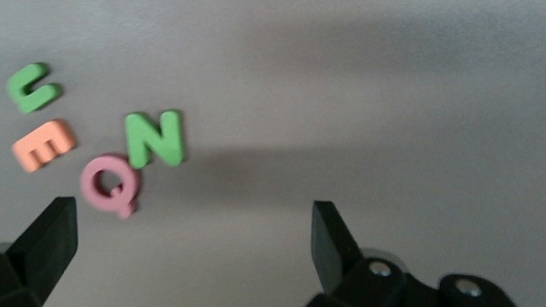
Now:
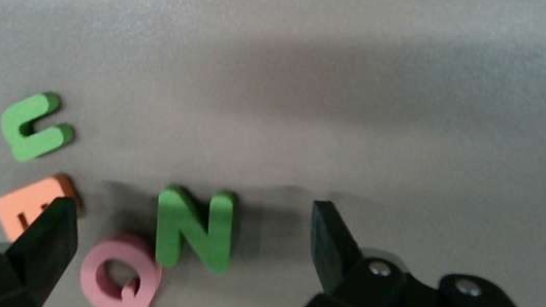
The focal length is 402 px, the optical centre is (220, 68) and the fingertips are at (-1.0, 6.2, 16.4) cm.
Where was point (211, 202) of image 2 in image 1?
[161, 116]
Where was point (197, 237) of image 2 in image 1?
[156, 143]
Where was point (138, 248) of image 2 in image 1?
[120, 160]
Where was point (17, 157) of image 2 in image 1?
[22, 111]
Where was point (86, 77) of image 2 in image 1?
[63, 48]
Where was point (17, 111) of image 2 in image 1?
[16, 79]
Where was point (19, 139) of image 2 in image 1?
[21, 98]
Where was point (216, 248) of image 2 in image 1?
[170, 148]
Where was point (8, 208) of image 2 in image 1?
[21, 149]
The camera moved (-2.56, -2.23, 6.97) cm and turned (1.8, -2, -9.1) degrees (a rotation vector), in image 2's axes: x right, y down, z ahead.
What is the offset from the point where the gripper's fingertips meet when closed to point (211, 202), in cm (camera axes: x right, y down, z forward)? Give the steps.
Match in image 1: (161, 116)
Lens distortion: small
Without the rotation = (161, 116) rotated by (-1.8, 2, 9.1) degrees = (167, 120)
Disparity in y = 120 - 202 = -82 px
Pixels from centre = 120 - 68 = 52 px
Depth = (focal length * move down - pixels from centre * move ahead) / disparity = (402 * (-2.23) - 52 * 6.97) / (-82) = (-896.46 - 362.44) / (-82) = -1258.9 / (-82) = 15.4 cm
Right of the camera = (x - centre x) * depth / focal length = (211 - 220) * 15.4 / 402 = -0.3 cm
Down from the camera = (y - centre y) * depth / focal length = (202 - 68) * 15.4 / 402 = 5.1 cm
From the fingertips = (right, down, depth) - fingertips = (-0.3, 5.1, 15.4) - (-1.0, 6.2, 16.4) = (0.7, -1.1, -1.0) cm
Would closing now pinch that exact spot? maybe
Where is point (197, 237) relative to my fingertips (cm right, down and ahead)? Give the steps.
Match in image 1: (156, 143)
Lens distortion: small
Without the rotation = (156, 143) rotated by (-1.8, 2, 9.1) degrees = (158, 146)
Disparity in y = 146 - 237 = -91 px
Pixels from centre = 146 - 68 = 78 px
Depth = (focal length * move down - pixels from centre * move ahead) / disparity = (402 * (-2.23) - 78 * 6.97) / (-91) = (-896.46 - 543.66) / (-91) = -1440.12 / (-91) = 15.8 cm
Right of the camera = (x - centre x) * depth / focal length = (197 - 220) * 15.8 / 402 = -0.9 cm
Down from the camera = (y - centre y) * depth / focal length = (237 - 68) * 15.8 / 402 = 6.6 cm
From the fingertips = (right, down, depth) - fingertips = (-0.9, 6.6, 15.8) - (-1.0, 6.2, 16.4) = (0.1, 0.4, -0.6) cm
Would closing now pinch that exact spot? yes
